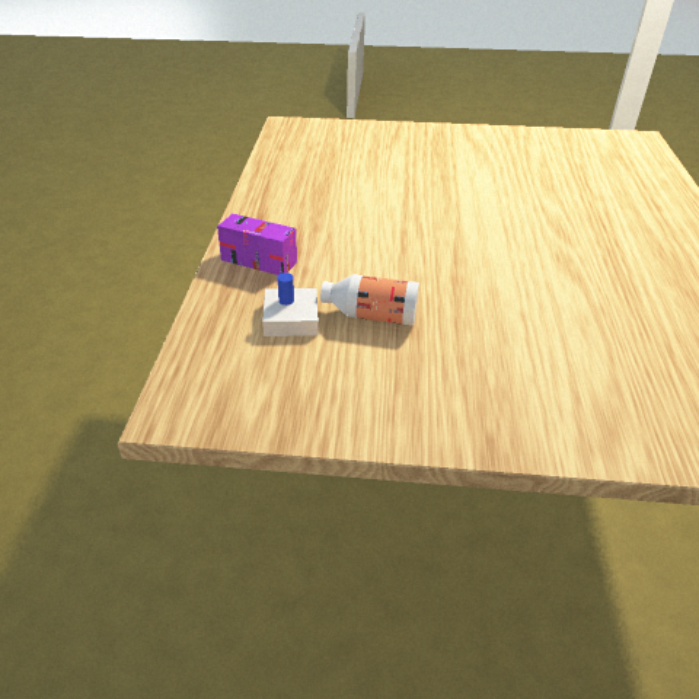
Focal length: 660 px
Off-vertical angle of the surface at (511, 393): 90 deg
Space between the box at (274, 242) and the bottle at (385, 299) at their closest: 9.4 cm
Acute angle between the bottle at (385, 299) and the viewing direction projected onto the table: 80 deg
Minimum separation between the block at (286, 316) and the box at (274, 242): 6.8 cm
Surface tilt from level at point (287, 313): 1 deg
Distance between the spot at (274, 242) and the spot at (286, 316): 14.8 cm
